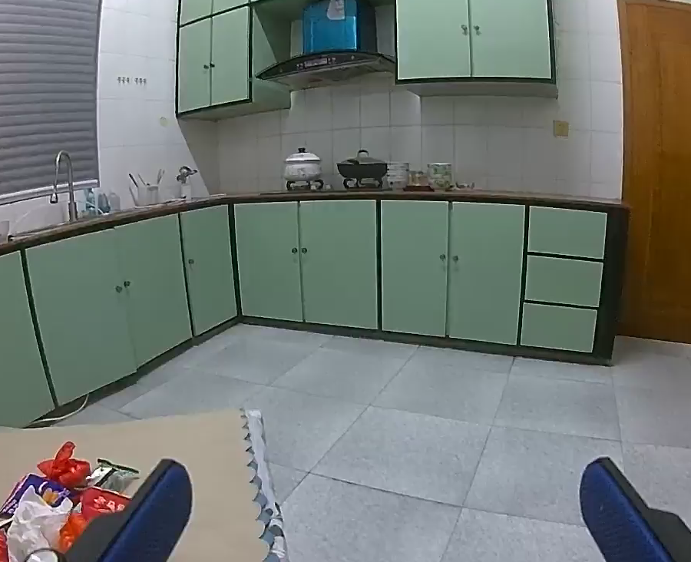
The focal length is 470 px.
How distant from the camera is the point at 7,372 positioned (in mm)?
1451

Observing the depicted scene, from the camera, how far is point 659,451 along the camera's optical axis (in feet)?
4.12

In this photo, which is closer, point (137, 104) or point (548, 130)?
point (548, 130)

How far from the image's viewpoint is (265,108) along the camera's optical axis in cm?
287.5

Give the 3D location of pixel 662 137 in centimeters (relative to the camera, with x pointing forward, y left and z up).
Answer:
(202.5, -165.8, 82.5)

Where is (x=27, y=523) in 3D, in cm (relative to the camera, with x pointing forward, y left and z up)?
(34.4, 32.8, -22.7)

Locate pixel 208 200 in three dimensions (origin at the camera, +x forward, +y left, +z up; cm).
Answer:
(252.4, 76.3, 45.4)

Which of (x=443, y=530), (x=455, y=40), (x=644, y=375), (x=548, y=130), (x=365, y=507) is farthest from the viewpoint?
(x=548, y=130)

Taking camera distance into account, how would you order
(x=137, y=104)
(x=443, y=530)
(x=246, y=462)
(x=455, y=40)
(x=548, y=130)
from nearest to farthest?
(x=246, y=462)
(x=443, y=530)
(x=455, y=40)
(x=548, y=130)
(x=137, y=104)

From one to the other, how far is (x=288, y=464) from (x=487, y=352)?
1.21 m

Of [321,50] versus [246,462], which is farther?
[321,50]

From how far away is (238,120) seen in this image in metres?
3.11

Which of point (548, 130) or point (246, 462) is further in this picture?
point (548, 130)

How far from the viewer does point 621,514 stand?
0.275 feet

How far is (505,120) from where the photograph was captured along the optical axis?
238.7cm

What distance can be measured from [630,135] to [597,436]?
1644 mm

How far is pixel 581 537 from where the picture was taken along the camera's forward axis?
96.1cm

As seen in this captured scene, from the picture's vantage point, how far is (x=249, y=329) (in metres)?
2.69

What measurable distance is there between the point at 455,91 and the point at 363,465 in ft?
6.40

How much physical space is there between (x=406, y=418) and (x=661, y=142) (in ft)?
6.47

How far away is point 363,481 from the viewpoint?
130.2cm

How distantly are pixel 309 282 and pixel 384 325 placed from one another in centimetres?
46.9

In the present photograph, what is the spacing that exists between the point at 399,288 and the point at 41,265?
1655mm
